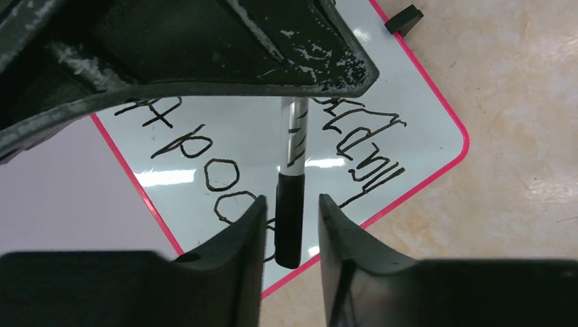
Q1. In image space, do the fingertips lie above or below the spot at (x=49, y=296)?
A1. Above.

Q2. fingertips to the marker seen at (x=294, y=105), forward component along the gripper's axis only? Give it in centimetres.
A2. 0.6 cm.

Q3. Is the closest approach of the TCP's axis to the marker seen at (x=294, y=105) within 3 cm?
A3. No.

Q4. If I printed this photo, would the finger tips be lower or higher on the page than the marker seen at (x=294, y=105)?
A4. Lower.

